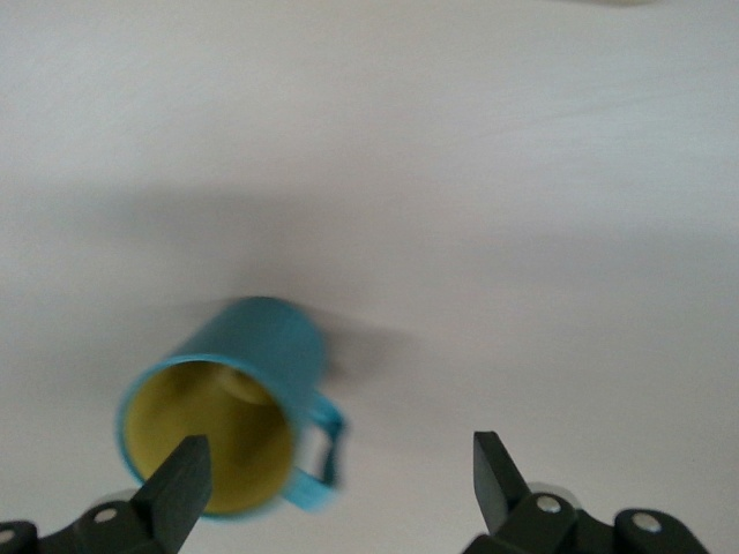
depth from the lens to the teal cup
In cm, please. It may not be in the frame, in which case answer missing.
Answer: 27.7 centimetres
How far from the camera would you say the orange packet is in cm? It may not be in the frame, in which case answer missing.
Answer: missing
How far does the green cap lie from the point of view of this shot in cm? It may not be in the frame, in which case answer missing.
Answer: missing
